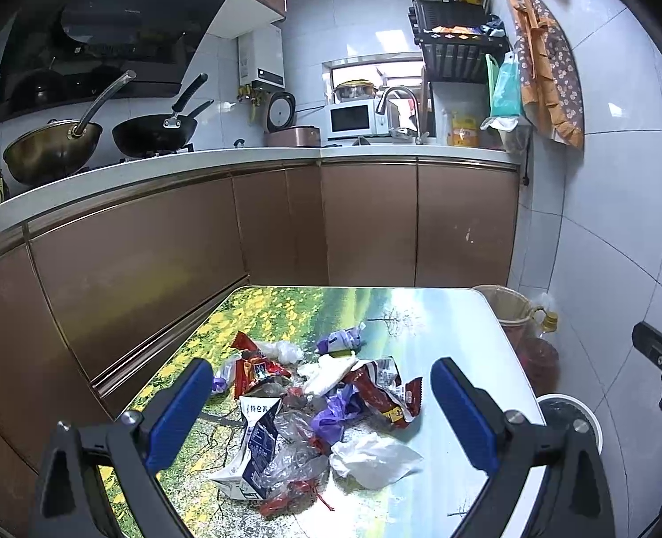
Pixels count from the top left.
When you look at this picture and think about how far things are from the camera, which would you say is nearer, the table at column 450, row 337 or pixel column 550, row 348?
table at column 450, row 337
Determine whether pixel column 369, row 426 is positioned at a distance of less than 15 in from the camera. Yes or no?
Yes.
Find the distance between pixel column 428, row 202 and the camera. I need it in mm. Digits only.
1103
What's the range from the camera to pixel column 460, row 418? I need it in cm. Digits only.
7.8
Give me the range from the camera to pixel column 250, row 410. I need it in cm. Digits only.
27.0
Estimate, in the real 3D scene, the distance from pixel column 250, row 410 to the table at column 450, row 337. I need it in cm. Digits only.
33.3
